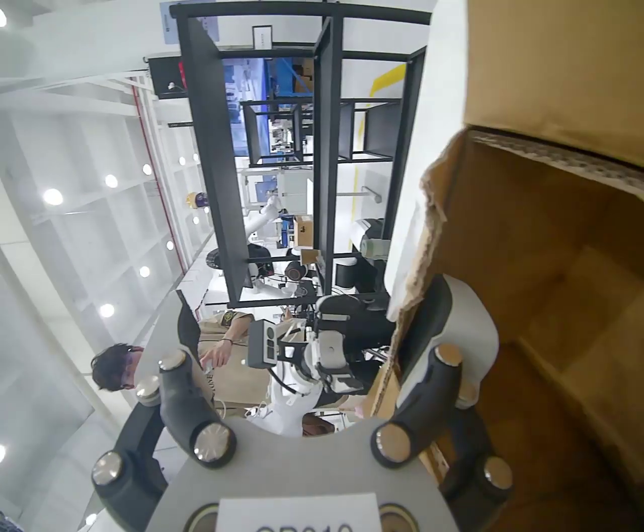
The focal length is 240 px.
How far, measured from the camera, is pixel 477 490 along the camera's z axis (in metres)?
0.061

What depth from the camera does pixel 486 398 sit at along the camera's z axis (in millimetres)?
224

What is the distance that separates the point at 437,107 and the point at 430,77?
6.5 centimetres

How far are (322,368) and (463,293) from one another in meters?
0.299

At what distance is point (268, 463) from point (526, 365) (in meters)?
0.306

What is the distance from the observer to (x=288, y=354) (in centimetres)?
41.1

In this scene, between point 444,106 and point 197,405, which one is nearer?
point 197,405

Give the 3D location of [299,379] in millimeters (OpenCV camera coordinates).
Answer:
(-28, 202, 435)

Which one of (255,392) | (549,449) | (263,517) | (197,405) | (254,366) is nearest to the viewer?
(263,517)

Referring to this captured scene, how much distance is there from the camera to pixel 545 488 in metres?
0.166

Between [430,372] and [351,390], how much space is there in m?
0.302

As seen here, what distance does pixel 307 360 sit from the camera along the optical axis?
38.7 cm

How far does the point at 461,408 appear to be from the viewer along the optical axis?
0.077m

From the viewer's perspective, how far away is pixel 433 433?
6.1cm

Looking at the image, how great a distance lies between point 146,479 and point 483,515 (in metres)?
0.089

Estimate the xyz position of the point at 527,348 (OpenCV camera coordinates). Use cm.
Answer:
(23.2, 8.8, 25.1)

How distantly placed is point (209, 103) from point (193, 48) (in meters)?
0.127

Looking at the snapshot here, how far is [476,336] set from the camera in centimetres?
7.6

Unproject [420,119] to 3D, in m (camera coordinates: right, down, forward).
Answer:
(0.219, -0.302, 0.479)

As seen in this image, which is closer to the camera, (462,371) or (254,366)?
(462,371)

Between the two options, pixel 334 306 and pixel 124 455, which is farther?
pixel 334 306

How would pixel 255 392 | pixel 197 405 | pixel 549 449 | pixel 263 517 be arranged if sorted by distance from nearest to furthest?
pixel 263 517 → pixel 197 405 → pixel 549 449 → pixel 255 392

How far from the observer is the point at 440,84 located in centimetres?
40.4
